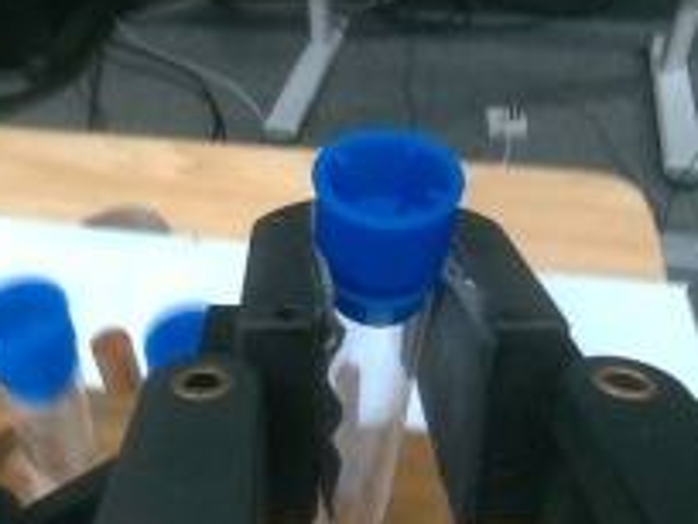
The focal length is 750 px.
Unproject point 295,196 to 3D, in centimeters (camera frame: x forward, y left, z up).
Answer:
(37.7, 2.8, 3.3)

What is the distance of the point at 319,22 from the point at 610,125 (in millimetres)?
659

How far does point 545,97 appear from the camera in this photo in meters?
1.582

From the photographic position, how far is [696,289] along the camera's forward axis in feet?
3.887

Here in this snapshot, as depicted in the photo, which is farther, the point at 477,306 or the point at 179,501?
the point at 477,306

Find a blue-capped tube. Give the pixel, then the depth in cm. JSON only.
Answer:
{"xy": [384, 333], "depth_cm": 8.2}

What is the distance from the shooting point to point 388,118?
1.535m

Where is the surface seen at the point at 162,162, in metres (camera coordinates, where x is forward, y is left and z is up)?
(0.400, 0.103, 0.055)

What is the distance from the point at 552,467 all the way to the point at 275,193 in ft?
1.019

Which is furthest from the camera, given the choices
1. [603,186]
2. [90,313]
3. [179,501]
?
[603,186]

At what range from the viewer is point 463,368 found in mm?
80

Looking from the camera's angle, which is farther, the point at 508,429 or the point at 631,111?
the point at 631,111

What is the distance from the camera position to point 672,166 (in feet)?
4.449

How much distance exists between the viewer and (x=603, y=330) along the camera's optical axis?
28.7 cm

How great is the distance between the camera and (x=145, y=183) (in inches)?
15.23

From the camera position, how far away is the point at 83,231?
0.330m

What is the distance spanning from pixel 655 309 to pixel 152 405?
0.266 m

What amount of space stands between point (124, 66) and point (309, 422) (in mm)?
1795
